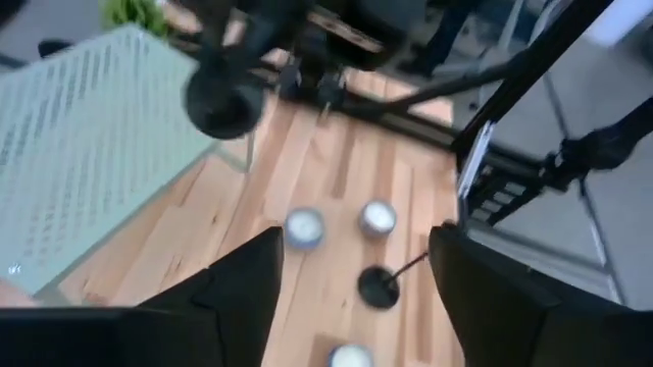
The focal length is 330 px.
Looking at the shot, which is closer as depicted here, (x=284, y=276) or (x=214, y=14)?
(x=214, y=14)

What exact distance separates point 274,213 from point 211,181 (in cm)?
12.7

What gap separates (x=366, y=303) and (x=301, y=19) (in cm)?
43.1

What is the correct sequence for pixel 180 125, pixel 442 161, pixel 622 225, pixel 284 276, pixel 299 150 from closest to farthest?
pixel 180 125 < pixel 284 276 < pixel 299 150 < pixel 442 161 < pixel 622 225

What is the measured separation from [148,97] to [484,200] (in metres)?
0.864

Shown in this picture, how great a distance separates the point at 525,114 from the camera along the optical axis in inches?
91.82

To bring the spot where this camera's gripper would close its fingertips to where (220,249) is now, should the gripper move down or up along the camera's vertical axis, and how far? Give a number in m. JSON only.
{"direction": "down", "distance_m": 0.078}

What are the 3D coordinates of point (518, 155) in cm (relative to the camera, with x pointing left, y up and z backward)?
(-51.3, 8.6, -88.8)

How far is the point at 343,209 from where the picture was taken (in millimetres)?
633

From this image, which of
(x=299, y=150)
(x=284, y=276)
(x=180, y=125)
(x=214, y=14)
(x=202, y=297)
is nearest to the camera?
(x=202, y=297)

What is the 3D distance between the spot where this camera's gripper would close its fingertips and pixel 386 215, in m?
0.511

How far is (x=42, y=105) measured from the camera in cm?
40.2

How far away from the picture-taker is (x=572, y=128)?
7.894 ft

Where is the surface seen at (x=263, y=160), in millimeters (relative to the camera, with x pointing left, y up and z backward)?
(128, 53, -651)

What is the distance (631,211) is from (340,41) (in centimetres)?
297.8

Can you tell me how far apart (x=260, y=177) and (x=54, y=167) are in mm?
316

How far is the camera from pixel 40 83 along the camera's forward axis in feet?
1.372

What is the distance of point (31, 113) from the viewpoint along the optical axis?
1.283 feet

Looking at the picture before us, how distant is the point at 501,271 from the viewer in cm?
7.3

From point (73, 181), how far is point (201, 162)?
25.7 centimetres

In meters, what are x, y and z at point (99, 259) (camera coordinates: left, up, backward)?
(0.323, -0.102, -0.461)

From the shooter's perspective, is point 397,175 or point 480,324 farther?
point 397,175

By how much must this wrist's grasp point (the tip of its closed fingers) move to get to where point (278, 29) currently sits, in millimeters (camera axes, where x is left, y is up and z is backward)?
(42, 118, -95)

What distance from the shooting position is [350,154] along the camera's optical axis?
2.398 ft

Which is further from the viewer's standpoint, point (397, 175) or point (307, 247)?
point (397, 175)

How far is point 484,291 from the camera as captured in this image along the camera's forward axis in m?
0.076

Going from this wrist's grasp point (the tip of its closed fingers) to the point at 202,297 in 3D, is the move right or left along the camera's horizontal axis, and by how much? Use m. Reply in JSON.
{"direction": "left", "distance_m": 0.034}
